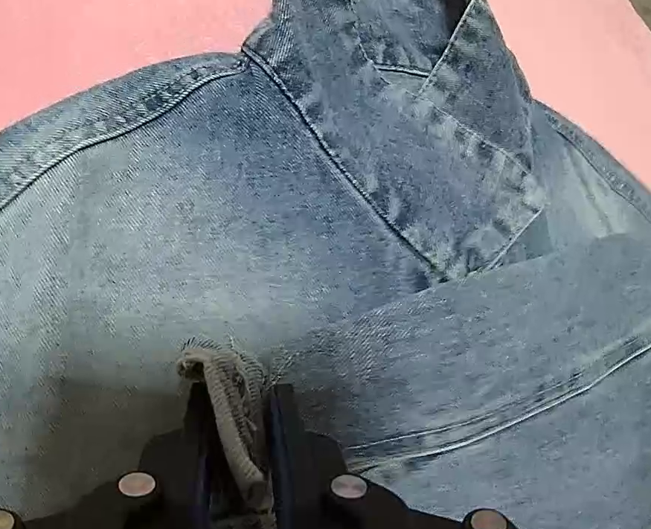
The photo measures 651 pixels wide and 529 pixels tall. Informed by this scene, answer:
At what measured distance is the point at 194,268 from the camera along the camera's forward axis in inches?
5.21

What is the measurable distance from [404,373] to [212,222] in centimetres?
7.6

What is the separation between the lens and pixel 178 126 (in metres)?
0.145

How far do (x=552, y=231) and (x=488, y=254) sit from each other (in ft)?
0.159

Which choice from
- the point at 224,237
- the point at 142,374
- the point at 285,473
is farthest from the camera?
the point at 224,237

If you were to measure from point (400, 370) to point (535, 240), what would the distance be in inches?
3.75

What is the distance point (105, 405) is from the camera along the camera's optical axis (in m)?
0.109

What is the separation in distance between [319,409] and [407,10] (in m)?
0.182

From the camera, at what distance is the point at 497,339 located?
15.8 cm

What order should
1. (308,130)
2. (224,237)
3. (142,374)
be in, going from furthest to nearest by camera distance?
(308,130), (224,237), (142,374)

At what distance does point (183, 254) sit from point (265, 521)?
0.080 metres

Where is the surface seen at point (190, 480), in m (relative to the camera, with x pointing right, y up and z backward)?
(-0.024, -0.040, -0.076)

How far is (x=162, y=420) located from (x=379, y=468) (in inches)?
2.54

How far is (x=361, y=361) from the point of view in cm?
13.7

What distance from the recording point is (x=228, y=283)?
0.134m

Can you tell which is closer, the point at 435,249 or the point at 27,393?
the point at 27,393

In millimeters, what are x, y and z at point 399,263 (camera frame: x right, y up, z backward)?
(26, 0, -157)

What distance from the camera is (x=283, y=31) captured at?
170mm

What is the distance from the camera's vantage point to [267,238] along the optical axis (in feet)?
0.473

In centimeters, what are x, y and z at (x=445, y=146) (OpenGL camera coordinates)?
(5.0, 4.8, -18.0)

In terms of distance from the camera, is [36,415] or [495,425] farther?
[495,425]

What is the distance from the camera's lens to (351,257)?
0.497 ft

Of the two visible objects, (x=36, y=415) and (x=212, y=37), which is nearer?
(x=36, y=415)
